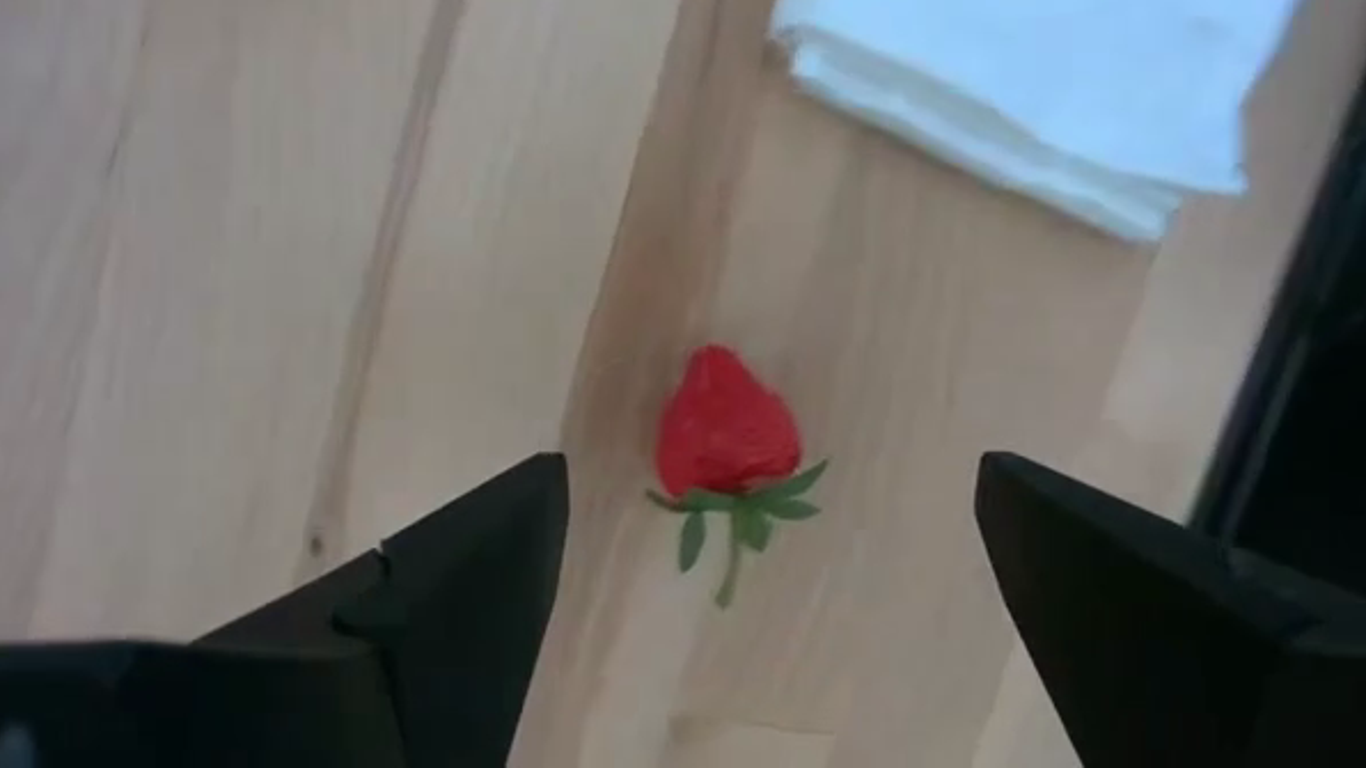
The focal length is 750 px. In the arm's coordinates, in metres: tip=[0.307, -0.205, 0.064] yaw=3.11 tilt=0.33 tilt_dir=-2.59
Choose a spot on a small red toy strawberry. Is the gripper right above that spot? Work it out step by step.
Small red toy strawberry: pixel (729, 443)
Going straight down, the gripper lands at: (703, 422)
Gap right in the image: about 0.005 m
Gap up in the image: about -0.004 m
Image right, in the arm's axes = (cos(yaw), sin(yaw)) = (cos(3.11), sin(3.11)) = (-1.000, 0.032)
Image up, in the arm's axes = (-sin(yaw), cos(yaw)) = (-0.032, -1.000)
Move = gap right * image right + gap up * image up = 0.005 * (-1.000, 0.032) + (-0.004) * (-0.032, -1.000) = (-0.005, 0.004) m
New position = tip + move = (0.307, -0.205) + (-0.005, 0.004) = (0.302, -0.201) m
Length of the move = sqrt((-0.005)^2 + 0.004^2) = 0.006 m
Lined up (within 0.02 m)? 0.006 < 0.02, so yes
